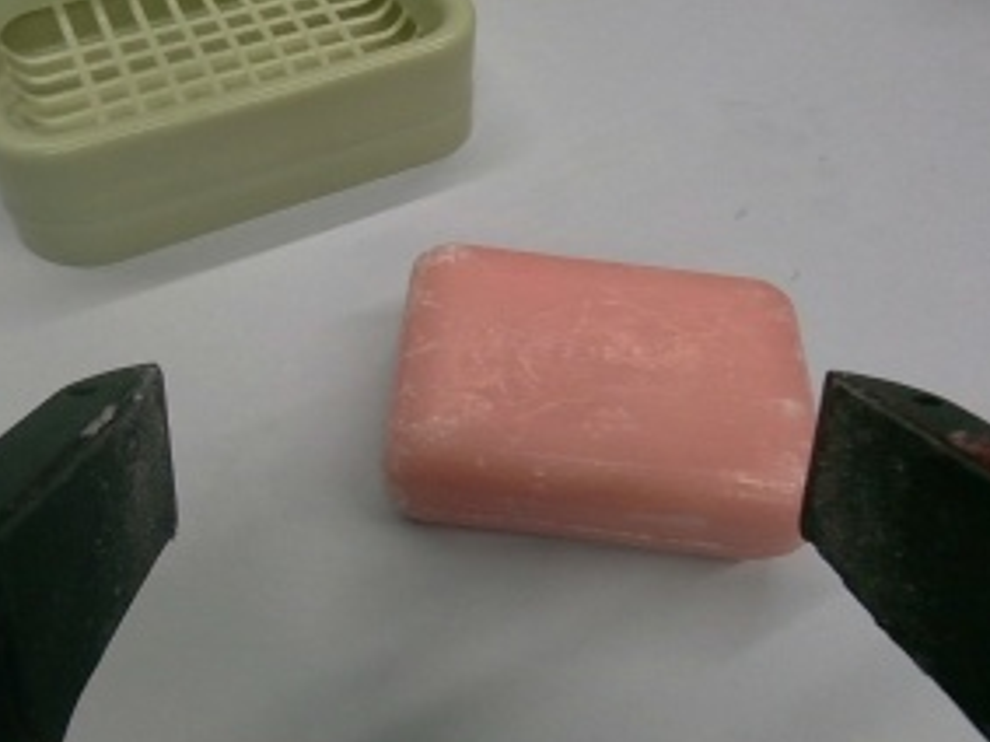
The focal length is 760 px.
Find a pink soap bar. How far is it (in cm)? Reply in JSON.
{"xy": [599, 421], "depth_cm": 12.9}
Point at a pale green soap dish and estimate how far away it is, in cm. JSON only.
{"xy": [271, 40], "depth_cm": 20.5}
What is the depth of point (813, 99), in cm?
22.7
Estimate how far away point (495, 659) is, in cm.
13.7
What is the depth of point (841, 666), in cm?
13.9
